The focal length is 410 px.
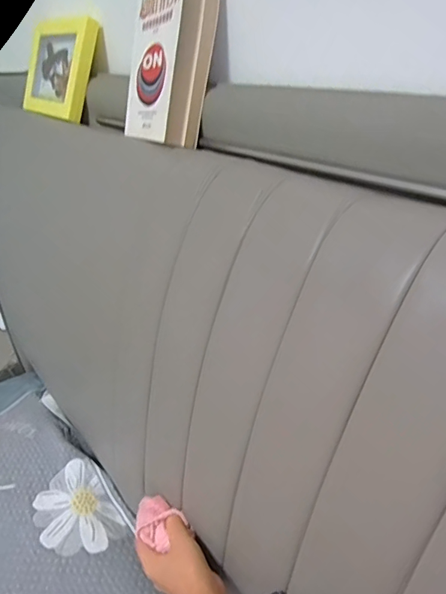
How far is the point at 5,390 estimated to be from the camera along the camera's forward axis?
949 mm

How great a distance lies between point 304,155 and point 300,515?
0.317 meters

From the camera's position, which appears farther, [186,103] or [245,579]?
[186,103]

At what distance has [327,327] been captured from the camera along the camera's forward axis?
0.320 meters

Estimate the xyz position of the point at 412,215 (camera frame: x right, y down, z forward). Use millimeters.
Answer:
(142, -61, 307)

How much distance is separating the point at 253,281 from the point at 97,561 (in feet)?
1.516

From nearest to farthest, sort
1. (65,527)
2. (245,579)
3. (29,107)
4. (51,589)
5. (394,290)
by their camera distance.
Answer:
(394,290) < (245,579) < (51,589) < (65,527) < (29,107)

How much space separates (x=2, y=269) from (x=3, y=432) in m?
0.331

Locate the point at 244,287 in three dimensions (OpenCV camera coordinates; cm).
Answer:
(2.1, -0.9, 38.5)

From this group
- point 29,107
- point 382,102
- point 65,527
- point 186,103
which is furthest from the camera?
point 29,107

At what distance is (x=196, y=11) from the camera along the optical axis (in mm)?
453

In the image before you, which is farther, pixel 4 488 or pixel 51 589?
pixel 4 488

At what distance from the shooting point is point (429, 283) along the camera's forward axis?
11.01 inches

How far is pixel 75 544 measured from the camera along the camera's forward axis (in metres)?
0.582

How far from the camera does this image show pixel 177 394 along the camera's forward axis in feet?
1.464

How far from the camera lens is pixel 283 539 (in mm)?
344

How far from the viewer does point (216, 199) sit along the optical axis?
415 mm

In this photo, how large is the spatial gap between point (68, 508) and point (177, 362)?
14.08 inches

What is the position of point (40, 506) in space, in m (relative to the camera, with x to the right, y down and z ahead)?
(-0.280, 0.322, 0.626)

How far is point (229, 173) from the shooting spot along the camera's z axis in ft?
1.349

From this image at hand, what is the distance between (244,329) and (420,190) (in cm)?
18.6

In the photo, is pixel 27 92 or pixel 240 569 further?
pixel 27 92

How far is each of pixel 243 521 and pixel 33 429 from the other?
1.687ft
